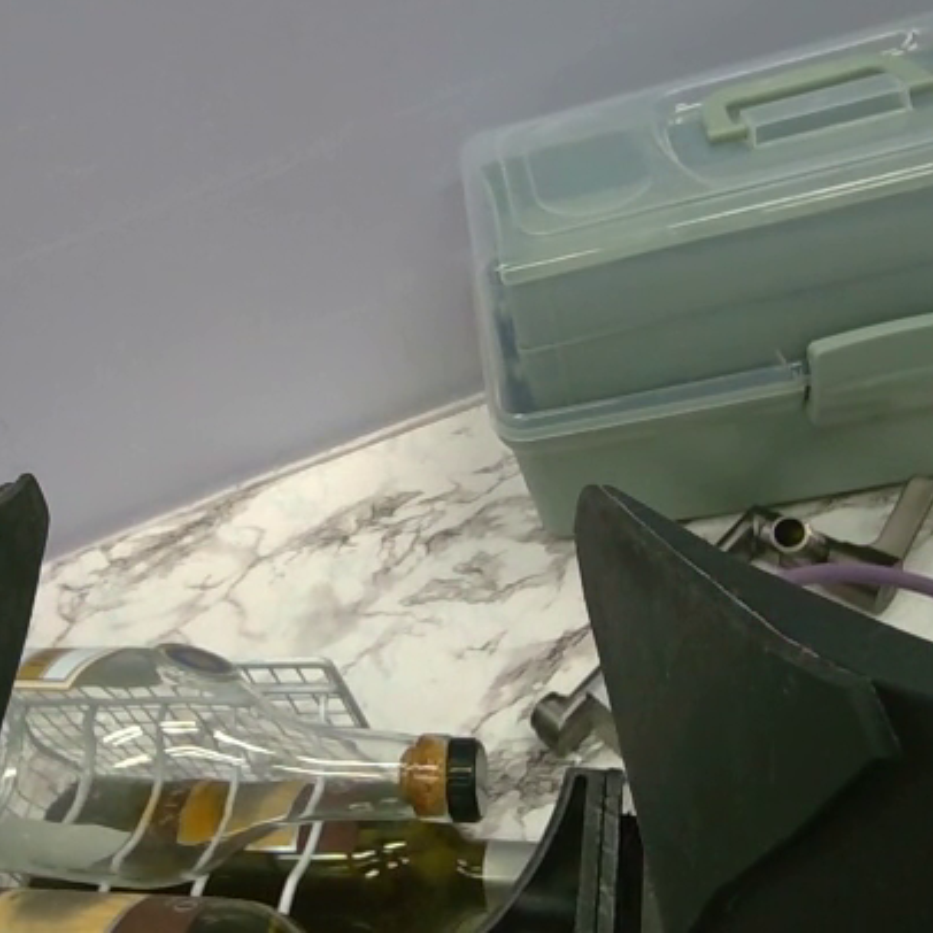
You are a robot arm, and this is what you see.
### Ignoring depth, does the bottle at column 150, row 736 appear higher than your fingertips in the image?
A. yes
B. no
B. no

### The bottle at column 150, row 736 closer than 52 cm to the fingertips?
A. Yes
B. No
A. Yes

